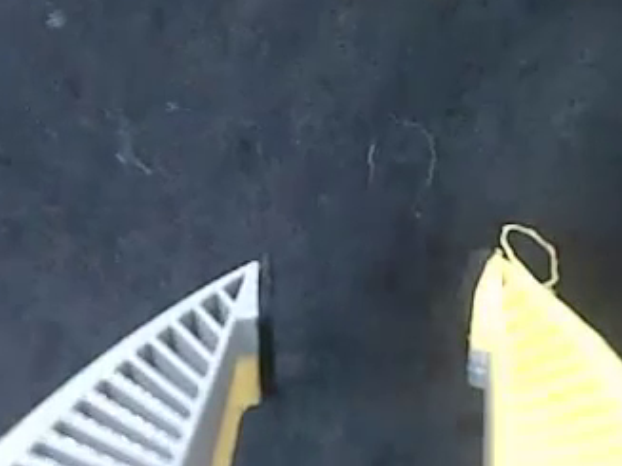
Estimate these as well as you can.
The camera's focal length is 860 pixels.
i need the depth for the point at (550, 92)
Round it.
14 cm
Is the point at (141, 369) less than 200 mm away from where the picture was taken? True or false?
true
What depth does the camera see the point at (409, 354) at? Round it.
15 cm
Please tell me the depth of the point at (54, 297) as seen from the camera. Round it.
16 cm
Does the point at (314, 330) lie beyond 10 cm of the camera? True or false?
true
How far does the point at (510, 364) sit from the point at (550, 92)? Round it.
6 cm
